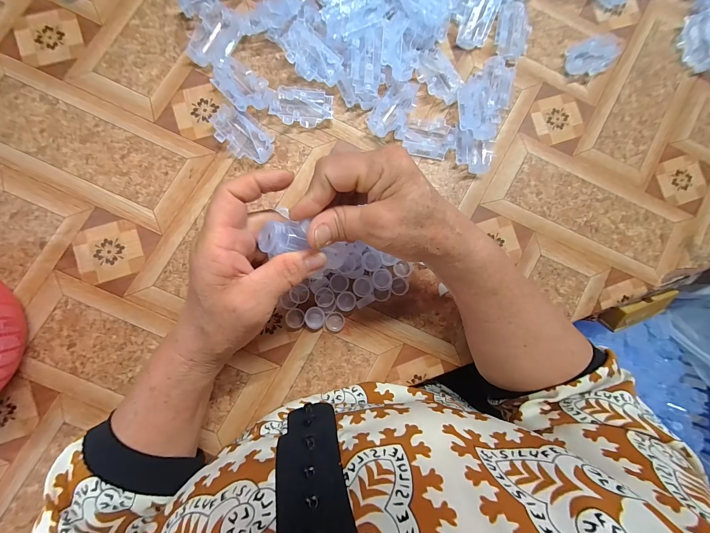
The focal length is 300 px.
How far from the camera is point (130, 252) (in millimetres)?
308

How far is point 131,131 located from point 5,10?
0.179 meters

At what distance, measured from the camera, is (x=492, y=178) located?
35.1 centimetres

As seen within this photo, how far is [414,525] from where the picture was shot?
16.1cm

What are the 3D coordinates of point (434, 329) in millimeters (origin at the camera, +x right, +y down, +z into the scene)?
(89, 70, 332)

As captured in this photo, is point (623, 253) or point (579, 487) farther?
point (623, 253)

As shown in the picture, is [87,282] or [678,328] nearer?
[87,282]

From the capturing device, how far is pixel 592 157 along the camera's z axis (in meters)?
0.364

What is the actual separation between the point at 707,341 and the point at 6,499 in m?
1.276

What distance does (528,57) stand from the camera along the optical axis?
367 mm

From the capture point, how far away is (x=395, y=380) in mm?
323

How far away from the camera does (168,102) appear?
0.322 metres

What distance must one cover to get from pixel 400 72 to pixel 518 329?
0.288 metres

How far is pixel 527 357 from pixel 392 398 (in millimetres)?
126

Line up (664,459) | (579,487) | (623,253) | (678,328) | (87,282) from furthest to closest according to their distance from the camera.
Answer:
(678,328) > (623,253) > (87,282) > (664,459) > (579,487)

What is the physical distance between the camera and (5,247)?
29.8cm

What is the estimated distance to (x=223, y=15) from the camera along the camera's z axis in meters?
0.324

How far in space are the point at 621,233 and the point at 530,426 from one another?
0.873ft

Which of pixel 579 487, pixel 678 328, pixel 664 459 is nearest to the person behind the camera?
pixel 579 487

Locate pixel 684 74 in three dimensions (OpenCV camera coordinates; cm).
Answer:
(42.8, -25.0, 38.9)

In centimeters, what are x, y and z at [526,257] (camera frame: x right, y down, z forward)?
(20.0, -1.1, 34.8)

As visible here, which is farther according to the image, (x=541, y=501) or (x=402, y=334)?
(x=402, y=334)

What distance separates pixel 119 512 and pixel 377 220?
0.924ft
